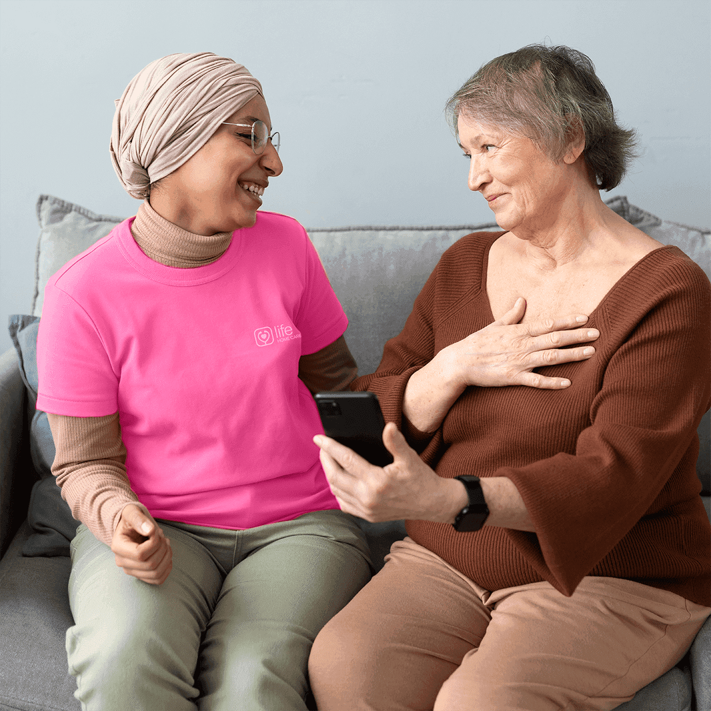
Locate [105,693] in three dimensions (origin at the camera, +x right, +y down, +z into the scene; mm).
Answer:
(-369, 498, 1027)

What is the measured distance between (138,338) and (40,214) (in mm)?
695

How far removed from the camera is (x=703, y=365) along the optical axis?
3.61ft

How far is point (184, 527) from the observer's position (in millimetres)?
1312

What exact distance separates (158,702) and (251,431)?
47 centimetres

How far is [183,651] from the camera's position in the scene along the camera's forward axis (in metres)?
1.10

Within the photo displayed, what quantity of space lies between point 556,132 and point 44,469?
127cm

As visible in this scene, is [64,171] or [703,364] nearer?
[703,364]

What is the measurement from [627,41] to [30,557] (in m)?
1.89

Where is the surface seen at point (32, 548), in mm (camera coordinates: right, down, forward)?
(-682, 408, 1470)

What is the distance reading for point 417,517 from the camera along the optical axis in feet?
3.31

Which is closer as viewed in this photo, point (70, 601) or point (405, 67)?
point (70, 601)

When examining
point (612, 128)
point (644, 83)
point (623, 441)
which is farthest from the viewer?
point (644, 83)

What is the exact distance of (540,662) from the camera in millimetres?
1049

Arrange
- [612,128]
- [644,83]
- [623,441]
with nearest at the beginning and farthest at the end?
[623,441] < [612,128] < [644,83]

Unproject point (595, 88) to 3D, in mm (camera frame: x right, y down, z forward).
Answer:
(425, -472, 1232)

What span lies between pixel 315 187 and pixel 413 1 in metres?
0.54

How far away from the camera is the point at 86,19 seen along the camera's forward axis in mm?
1878

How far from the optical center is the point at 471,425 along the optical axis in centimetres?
127

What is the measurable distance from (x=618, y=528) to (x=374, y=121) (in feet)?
4.25

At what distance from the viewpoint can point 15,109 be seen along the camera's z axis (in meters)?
1.96

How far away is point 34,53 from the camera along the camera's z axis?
6.27 feet
